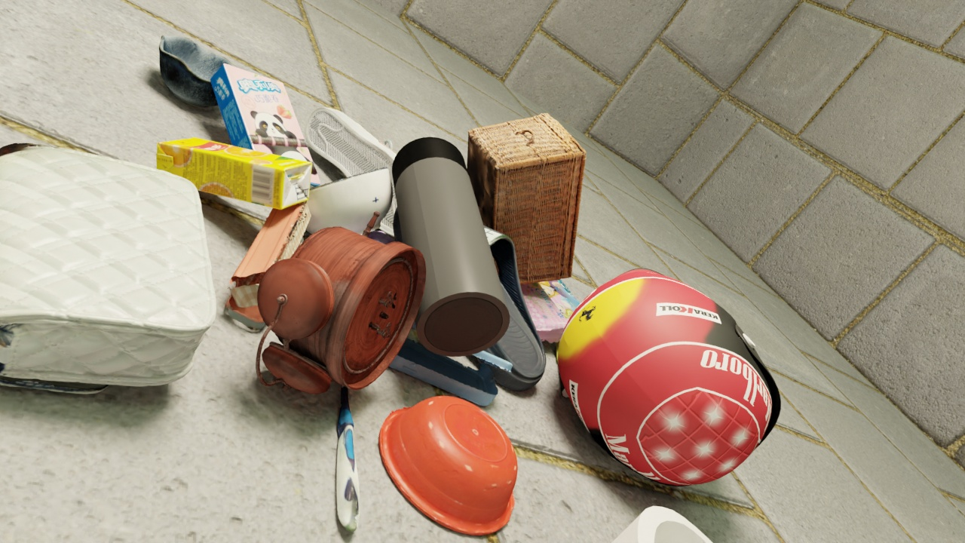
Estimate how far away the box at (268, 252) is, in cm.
63.6
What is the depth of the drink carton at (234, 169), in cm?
67.0
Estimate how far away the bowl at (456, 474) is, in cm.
56.3
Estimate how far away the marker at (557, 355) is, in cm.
86.4
